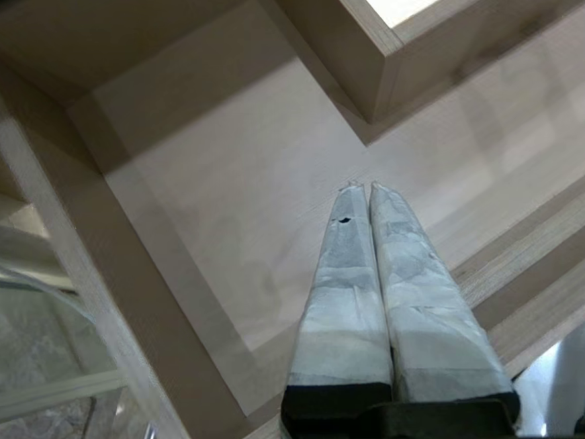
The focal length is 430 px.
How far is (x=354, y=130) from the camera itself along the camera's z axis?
0.41 meters

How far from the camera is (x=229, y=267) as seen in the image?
1.259 feet

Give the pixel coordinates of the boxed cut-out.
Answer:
(369,61)

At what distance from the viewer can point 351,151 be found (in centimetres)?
40.0

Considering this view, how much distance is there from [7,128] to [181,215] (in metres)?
0.14

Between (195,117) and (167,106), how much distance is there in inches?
1.18

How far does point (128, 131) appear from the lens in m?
0.42

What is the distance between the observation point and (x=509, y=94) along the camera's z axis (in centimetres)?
40.2

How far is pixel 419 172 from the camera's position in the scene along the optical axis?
391 mm

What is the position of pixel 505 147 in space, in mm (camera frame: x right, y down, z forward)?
(201, -68, 390)

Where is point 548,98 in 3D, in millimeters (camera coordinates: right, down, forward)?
(250, -118, 398)

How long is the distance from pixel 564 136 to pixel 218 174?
0.33 m

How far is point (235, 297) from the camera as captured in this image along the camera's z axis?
0.38 metres

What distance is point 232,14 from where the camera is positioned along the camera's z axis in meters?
0.44

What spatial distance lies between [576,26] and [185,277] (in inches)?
18.00
